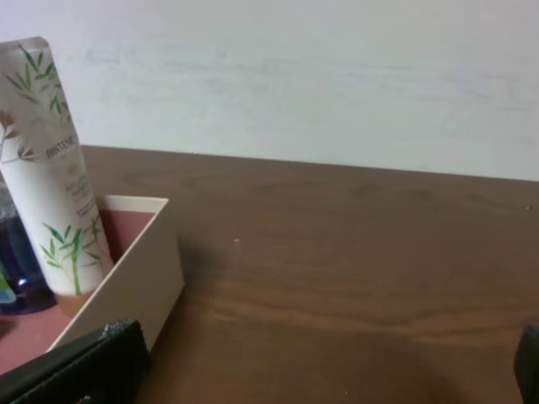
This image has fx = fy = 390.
sideways and up-down TCP shift to the tube seen at [7, 70]: 19.7 cm left / 5.3 cm up
the tube seen at [7, 70] distance from lens: 23.6 cm
